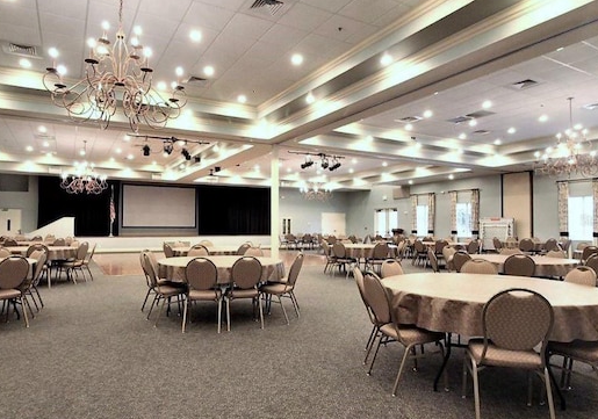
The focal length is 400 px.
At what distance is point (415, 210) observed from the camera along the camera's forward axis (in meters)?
22.2

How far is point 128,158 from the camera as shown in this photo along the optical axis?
1666 cm

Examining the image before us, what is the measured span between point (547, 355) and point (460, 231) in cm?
1740

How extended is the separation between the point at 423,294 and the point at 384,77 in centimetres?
454

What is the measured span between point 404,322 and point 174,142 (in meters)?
10.6

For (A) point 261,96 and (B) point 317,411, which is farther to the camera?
(A) point 261,96

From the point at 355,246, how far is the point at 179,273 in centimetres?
662

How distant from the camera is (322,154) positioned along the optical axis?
44.3 ft

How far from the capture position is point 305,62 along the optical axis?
7.19 m

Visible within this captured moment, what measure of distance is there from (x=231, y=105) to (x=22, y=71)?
13.9 ft

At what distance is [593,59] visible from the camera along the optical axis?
7.13 meters

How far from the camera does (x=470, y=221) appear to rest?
741 inches

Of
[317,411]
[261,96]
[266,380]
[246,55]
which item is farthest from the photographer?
[261,96]

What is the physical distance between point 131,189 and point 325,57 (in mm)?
17763

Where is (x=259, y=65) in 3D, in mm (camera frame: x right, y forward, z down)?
(-733, 7276, -2615)

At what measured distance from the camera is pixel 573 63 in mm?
7259

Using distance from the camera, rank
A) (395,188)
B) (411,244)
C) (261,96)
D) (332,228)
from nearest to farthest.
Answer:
1. (261,96)
2. (411,244)
3. (395,188)
4. (332,228)

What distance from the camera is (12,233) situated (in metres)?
18.5

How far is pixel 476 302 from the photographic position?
10.2ft

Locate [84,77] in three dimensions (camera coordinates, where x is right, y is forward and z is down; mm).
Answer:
(-4129, 7428, -2541)

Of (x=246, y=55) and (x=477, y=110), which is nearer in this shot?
(x=246, y=55)

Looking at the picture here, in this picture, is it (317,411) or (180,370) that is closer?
(317,411)

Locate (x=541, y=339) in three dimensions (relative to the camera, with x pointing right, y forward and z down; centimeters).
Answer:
(167, 286, 90)
